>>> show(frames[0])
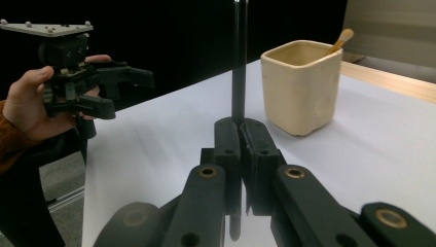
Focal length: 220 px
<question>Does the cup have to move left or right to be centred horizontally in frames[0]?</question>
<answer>left</answer>
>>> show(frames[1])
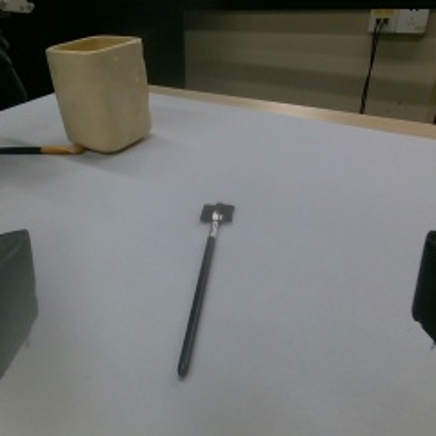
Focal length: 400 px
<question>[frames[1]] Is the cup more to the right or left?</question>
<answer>left</answer>
